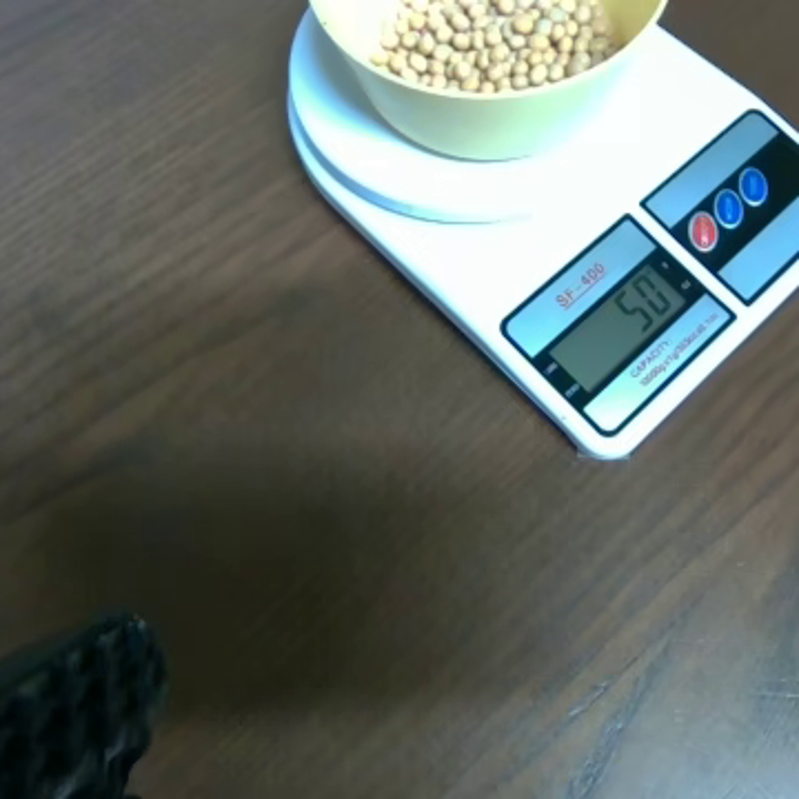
**Ignoring left-right and up-down, how far ahead of the fingers along the gripper's axis is the scale located at (698,245)? Answer in mm. Digits only.**
191

**is the scale located at (698,245) more right than the gripper fingers
Yes or no?**
yes

**Find the gripper-frame vertical offset from the pointing axis to the scale located at (698,245). Answer in mm.**
8 up

